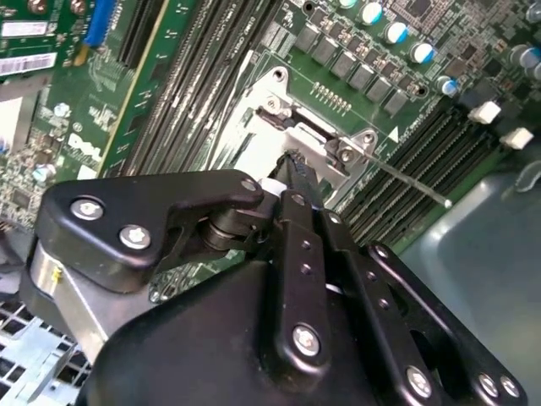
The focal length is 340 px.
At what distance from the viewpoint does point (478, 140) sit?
16.1 centimetres

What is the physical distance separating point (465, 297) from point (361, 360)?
10.2 cm

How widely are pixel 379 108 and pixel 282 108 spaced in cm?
4.8

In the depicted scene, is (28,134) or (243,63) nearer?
(243,63)

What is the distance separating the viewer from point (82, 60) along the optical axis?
0.17m

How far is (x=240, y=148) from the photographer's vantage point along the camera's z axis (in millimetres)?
184

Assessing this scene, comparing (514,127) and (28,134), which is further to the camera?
(28,134)

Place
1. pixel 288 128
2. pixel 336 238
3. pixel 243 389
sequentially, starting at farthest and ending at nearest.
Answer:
pixel 288 128 → pixel 336 238 → pixel 243 389

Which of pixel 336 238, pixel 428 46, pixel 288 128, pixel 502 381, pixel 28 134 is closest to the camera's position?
pixel 502 381

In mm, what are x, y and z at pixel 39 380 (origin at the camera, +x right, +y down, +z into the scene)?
(-162, 126, 232)

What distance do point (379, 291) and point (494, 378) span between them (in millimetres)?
36

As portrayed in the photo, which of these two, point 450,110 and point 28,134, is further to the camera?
point 28,134

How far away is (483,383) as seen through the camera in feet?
0.27

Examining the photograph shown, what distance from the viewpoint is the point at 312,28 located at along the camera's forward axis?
149mm

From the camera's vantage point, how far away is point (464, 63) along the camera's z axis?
5.97 inches

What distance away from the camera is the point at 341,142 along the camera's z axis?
0.567 ft

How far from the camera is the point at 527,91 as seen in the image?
15.4 centimetres

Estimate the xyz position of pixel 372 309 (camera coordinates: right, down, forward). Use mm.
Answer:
(25, 27, 82)

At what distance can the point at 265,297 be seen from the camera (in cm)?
8.0

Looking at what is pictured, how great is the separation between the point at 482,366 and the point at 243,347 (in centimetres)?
6.8

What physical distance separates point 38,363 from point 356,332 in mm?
259

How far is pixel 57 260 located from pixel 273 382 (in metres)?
0.05

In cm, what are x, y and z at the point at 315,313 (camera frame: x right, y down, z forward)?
(1.0, 2.4, 7.2)
